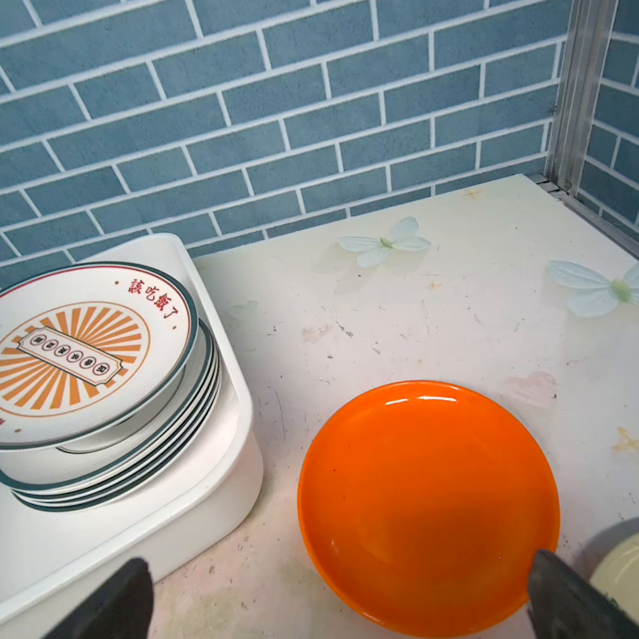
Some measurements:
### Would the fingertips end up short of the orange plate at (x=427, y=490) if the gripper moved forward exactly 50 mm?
yes

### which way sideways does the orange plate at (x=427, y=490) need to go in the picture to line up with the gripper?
left

